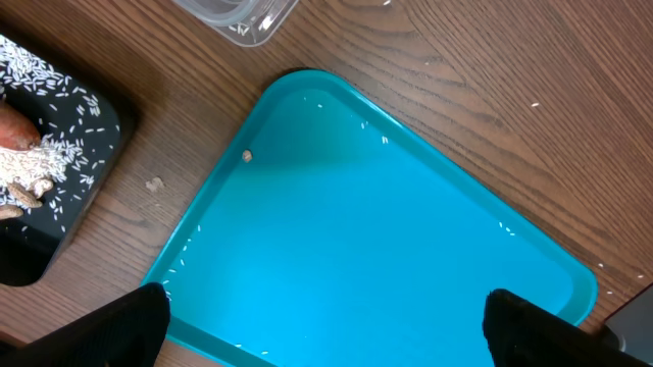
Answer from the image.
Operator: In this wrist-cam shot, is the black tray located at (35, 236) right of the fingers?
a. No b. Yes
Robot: a
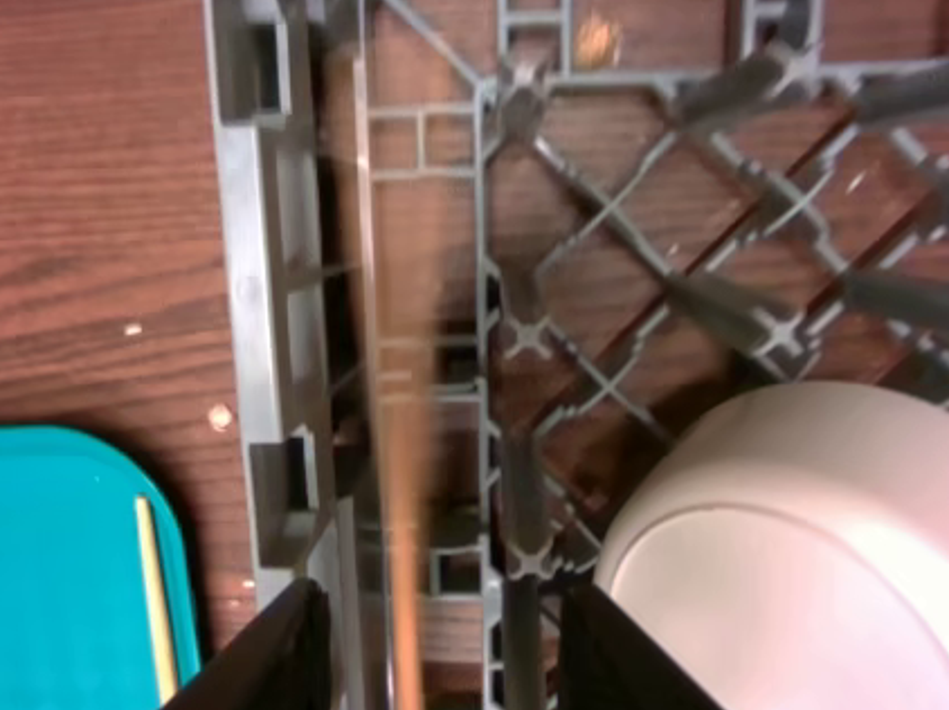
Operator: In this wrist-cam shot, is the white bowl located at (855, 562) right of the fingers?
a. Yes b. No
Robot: a
